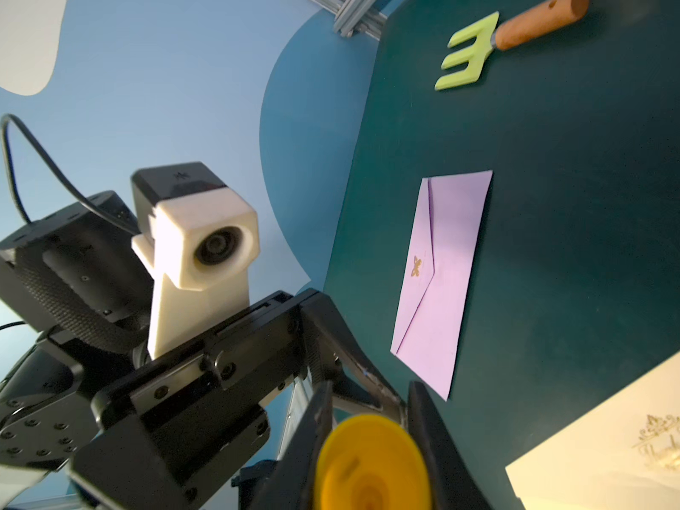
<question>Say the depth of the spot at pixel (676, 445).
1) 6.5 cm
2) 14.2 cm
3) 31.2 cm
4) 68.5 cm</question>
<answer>2</answer>
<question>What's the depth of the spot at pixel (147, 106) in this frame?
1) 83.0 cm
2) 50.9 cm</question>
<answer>2</answer>
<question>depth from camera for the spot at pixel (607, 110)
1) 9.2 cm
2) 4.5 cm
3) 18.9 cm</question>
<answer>3</answer>
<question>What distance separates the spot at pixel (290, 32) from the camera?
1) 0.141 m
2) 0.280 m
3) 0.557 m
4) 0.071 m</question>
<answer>3</answer>
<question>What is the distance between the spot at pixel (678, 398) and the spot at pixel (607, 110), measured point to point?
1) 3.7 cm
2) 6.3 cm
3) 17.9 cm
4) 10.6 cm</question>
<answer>3</answer>
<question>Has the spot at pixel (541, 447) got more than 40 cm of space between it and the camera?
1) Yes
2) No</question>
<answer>2</answer>
